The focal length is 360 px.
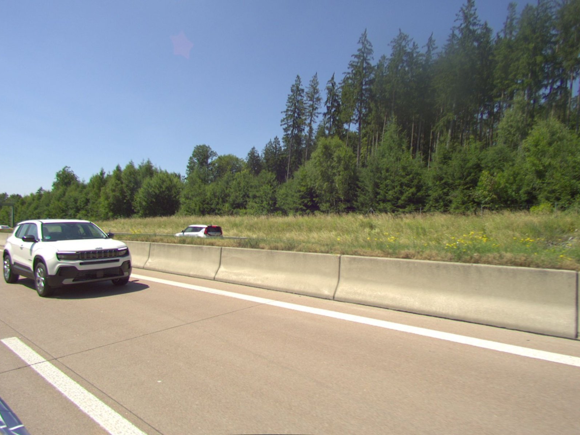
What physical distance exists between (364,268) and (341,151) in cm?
3865

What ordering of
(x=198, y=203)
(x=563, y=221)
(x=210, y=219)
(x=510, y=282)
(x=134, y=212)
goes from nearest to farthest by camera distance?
1. (x=510, y=282)
2. (x=563, y=221)
3. (x=210, y=219)
4. (x=198, y=203)
5. (x=134, y=212)

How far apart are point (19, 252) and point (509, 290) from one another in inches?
428

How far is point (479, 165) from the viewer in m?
38.0

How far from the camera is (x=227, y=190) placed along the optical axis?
63900mm

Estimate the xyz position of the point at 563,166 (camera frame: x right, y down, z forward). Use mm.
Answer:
(25633, -4613, 35224)

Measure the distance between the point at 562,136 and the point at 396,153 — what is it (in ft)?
53.0

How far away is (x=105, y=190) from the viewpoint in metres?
74.0

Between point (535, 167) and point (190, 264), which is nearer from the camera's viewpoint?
point (190, 264)

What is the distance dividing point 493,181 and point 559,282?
1292 inches

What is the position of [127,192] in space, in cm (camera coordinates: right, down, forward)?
(-3404, -502, 7413)

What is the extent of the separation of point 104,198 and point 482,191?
6902 centimetres

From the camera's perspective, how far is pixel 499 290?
5272 mm

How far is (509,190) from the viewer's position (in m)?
33.8

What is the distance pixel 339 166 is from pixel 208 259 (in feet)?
118

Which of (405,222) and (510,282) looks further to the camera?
(405,222)

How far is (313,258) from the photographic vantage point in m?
7.38

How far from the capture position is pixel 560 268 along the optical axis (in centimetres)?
504

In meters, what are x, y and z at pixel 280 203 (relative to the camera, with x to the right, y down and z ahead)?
(-1.48, -2.05, 54.44)

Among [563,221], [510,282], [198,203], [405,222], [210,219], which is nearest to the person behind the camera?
[510,282]

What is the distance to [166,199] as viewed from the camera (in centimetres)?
6678

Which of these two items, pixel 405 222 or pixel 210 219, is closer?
pixel 405 222

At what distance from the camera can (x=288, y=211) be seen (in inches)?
1916
